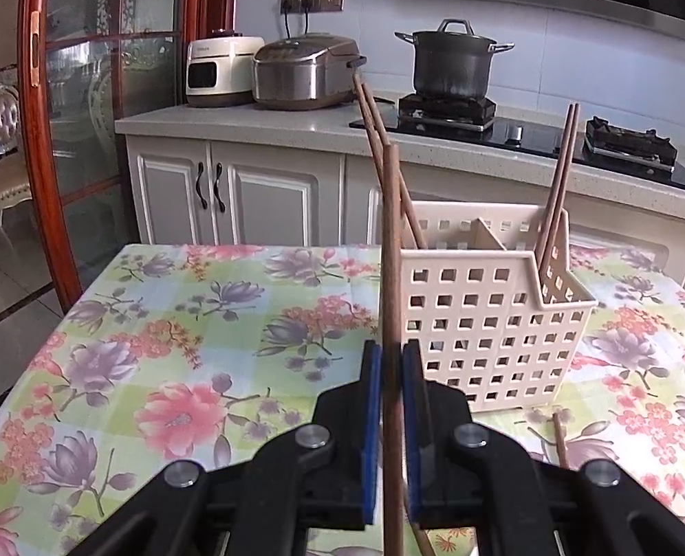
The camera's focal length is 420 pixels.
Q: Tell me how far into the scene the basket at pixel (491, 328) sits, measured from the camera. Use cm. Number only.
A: 26.5
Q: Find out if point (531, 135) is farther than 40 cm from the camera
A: Yes.
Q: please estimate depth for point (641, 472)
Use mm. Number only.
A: 241
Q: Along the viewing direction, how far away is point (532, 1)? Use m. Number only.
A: 0.912
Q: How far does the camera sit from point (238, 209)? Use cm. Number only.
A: 105.6
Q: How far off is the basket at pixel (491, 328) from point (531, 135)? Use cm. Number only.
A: 76.2
